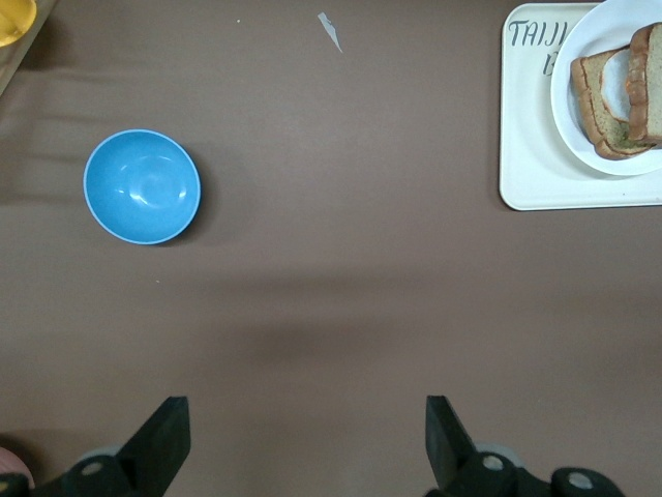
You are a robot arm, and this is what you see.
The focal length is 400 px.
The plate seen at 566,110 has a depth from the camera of 0.529 m.
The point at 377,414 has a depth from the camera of 0.586 m.
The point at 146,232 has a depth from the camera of 0.501 m.
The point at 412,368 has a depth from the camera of 0.579 m.
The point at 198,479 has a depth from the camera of 0.584 m.
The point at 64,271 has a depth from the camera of 0.530 m.
